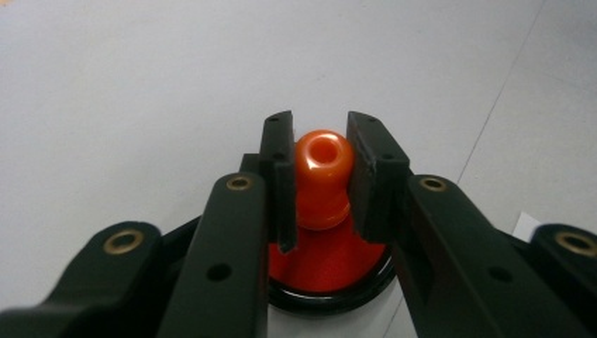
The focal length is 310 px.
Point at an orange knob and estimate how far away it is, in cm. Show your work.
Location: (324, 151)
Edges: (324, 130), (324, 228)
Size in the image = 228 − 130 = 98 px
Physical size ≈ 3.2 cm
Depth = focal length × physical size / size in the image = 310 × 3.2 / 98 = 10.1 cm
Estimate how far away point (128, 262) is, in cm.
5.0
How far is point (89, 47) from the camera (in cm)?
17.8
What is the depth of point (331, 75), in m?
0.172
